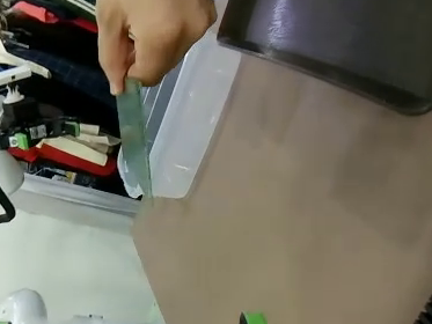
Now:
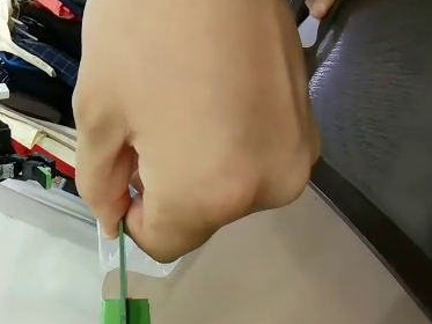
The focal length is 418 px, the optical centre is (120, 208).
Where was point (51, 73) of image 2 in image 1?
[47, 75]
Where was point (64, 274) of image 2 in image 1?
[91, 260]
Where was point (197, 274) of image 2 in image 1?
[209, 183]
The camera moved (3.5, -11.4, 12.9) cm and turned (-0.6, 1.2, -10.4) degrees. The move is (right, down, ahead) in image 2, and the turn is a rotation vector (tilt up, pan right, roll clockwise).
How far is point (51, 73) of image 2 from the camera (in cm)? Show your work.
Match in image 1: (47, 75)
Lens distortion: too large to triangulate
Depth by eye ≈ 162.0 cm
